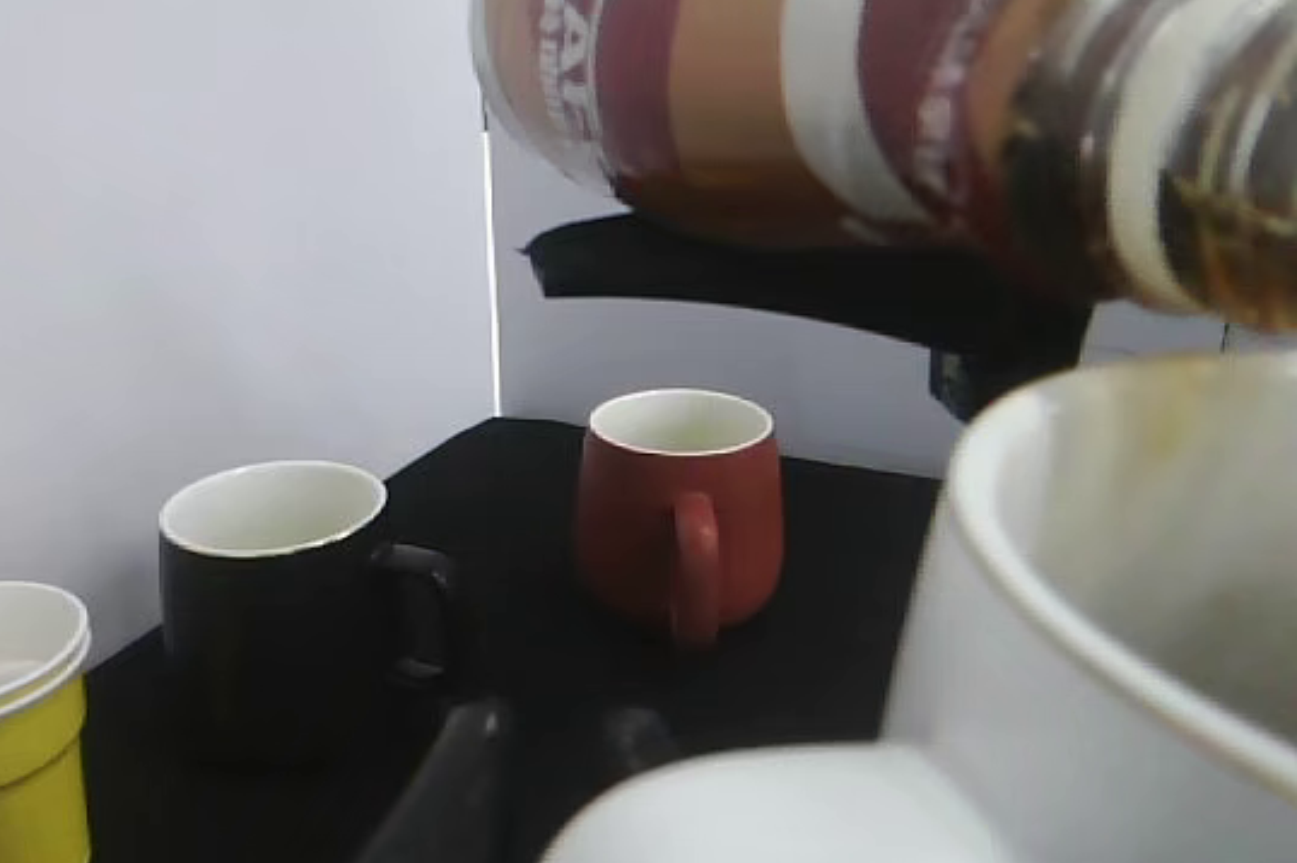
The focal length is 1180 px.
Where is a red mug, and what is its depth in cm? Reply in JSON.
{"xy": [683, 505], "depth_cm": 46.0}
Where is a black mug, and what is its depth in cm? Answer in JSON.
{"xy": [273, 601], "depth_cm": 39.4}
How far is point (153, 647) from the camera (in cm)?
49.7
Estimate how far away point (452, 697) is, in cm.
44.7
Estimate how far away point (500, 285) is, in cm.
72.7
